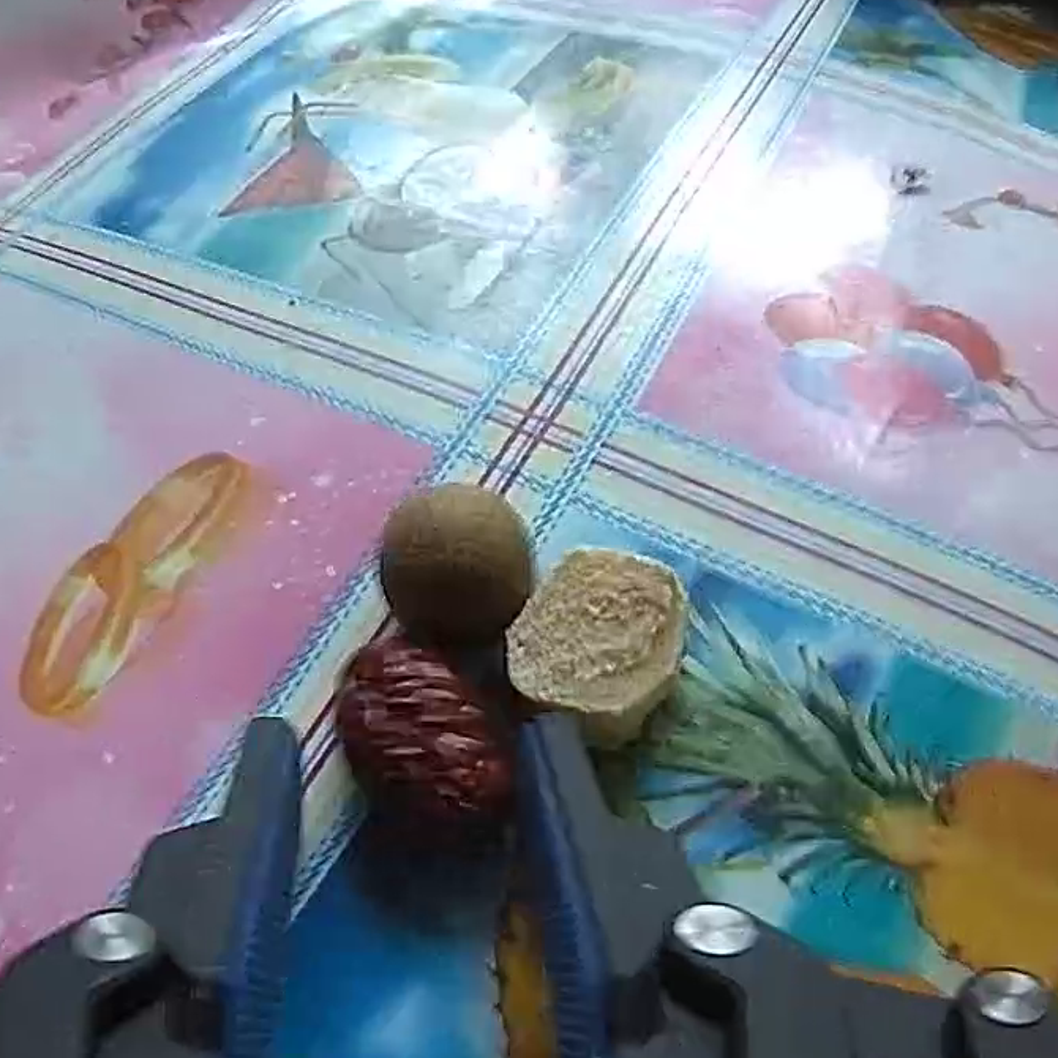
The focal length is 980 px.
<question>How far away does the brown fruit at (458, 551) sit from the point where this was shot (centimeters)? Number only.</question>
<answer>12.8</answer>
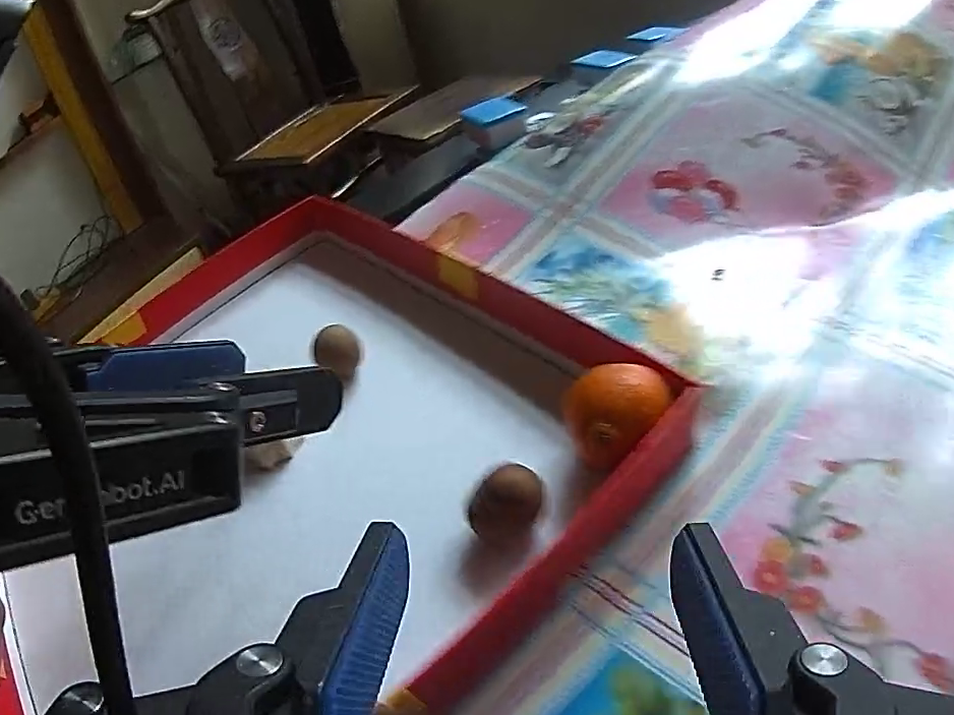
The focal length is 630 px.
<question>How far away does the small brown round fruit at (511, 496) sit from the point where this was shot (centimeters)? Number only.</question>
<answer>18.5</answer>
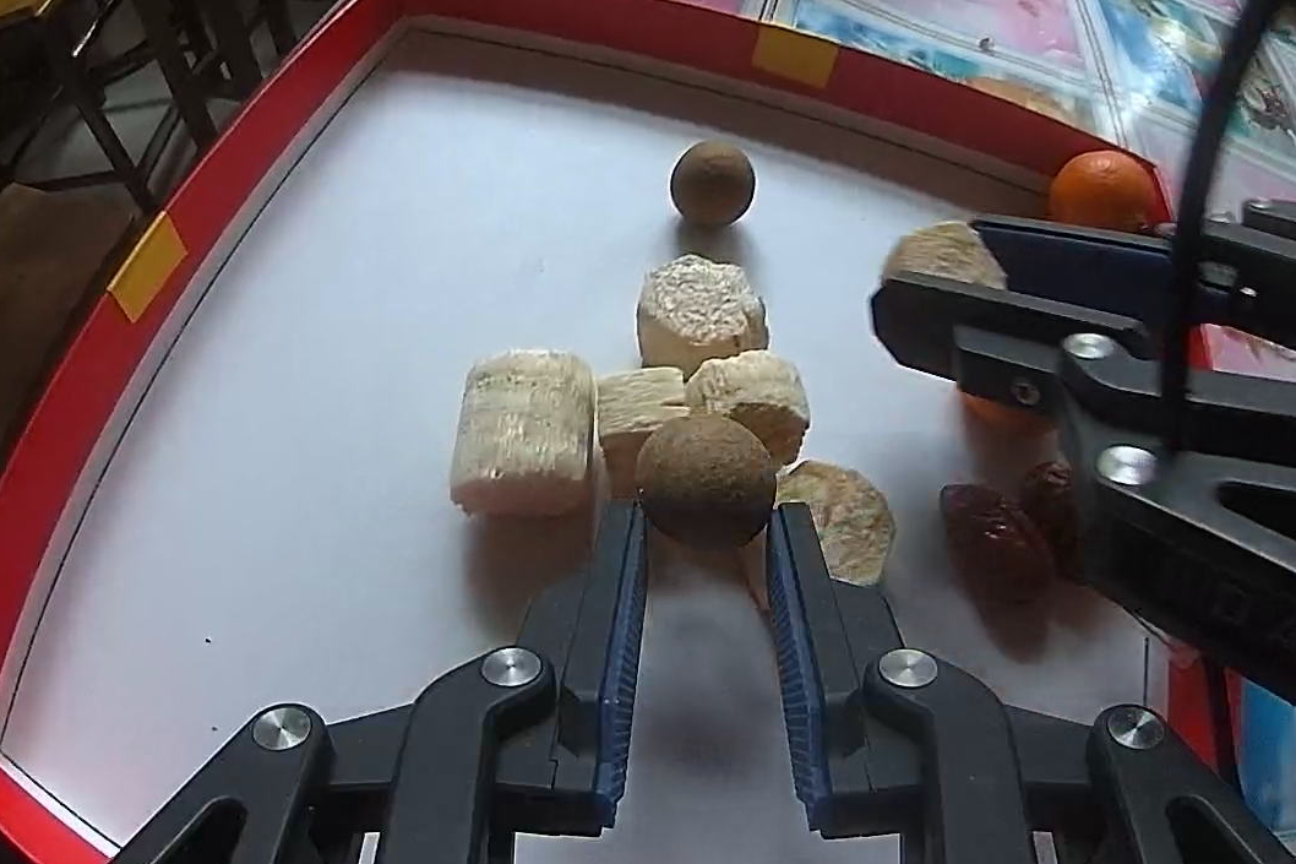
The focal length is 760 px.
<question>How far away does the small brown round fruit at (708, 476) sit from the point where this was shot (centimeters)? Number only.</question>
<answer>11.8</answer>
